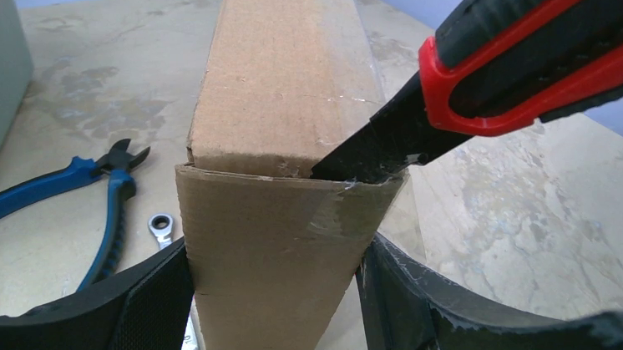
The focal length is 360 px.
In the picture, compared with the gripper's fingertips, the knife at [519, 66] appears higher.
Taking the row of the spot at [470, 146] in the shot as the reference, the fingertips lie below it.
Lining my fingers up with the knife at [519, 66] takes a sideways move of 4.7 cm right.
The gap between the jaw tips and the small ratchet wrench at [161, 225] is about 17.0 cm.
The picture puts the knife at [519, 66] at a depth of 6.4 cm.
